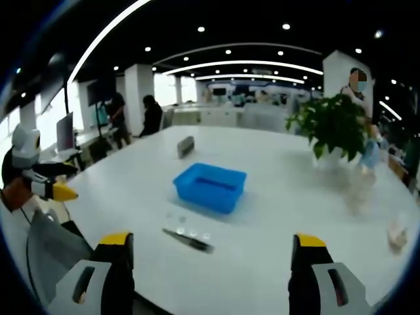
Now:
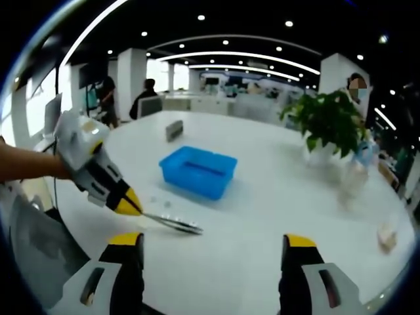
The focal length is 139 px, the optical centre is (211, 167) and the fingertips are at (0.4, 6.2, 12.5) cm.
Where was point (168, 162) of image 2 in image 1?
[181, 179]
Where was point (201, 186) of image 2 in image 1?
[213, 201]
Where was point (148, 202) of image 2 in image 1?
[164, 217]
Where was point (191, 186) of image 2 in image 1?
[204, 201]
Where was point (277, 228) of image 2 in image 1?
[286, 237]
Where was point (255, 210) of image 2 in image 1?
[265, 222]
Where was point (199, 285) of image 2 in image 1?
[211, 293]
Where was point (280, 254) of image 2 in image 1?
[290, 255]
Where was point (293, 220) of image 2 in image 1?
[302, 228]
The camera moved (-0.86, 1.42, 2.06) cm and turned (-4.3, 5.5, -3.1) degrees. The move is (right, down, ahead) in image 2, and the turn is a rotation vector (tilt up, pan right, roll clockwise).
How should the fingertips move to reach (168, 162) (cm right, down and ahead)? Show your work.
Match in image 1: (181, 179)
Lens distortion: small
With the camera's turn undone = (181, 179) rotated by (4.3, -5.5, 3.1) degrees = (166, 167)
Disparity in y = 167 - 162 = 5 px, too small to triangulate
Depth by eye ≈ 35.3 cm
Right of the camera ≈ -11.4 cm
Down from the camera ≈ -1.2 cm
From the fingertips = (right, down, depth) - fingertips = (-11.4, -1.2, 35.3) - (0.4, 6.2, 12.5) = (-11.8, -7.4, 22.8) cm
Between the fingers? no
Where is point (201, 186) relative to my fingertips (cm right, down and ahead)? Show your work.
Match in image 1: (213, 201)
Lens distortion: small
With the camera's turn undone = (213, 201) rotated by (4.3, -5.5, 3.1) degrees = (198, 190)
Disparity in y = 190 - 186 = 4 px, too small to triangulate
Depth by eye ≈ 30.0 cm
Right of the camera ≈ -2.3 cm
Down from the camera ≈ 4.2 cm
From the fingertips = (right, down, depth) - fingertips = (-2.3, 4.2, 30.0) - (0.4, 6.2, 12.5) = (-2.7, -2.0, 17.5) cm
Between the fingers? no
